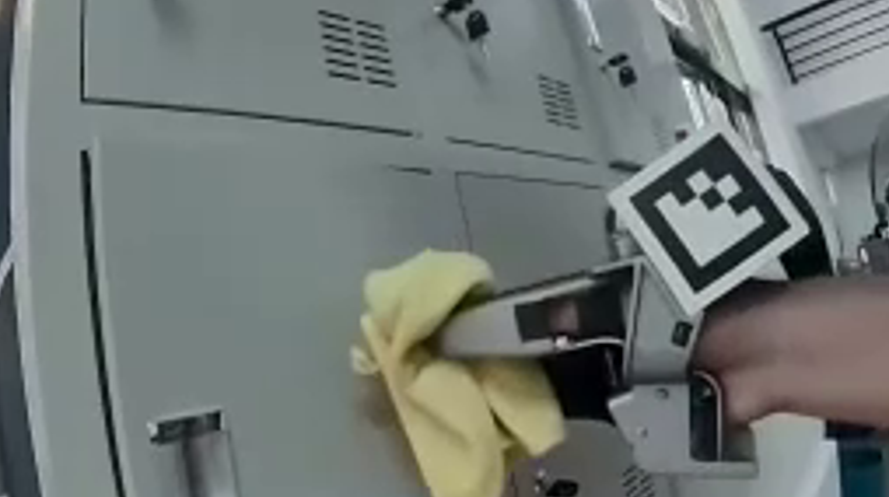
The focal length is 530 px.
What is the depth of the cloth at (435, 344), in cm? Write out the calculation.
Physical size ≈ 14.1 cm
Endpoints: (394, 263), (506, 481)
Size in pixels = sqrt((506 - 394)^2 + (481 - 263)^2) = 245 px
Depth = focal length * physical size / size in pixels = 530 * 14.1 / 245 = 30.5 cm
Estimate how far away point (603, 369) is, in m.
0.284
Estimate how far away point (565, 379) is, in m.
0.299
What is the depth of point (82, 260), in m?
0.257
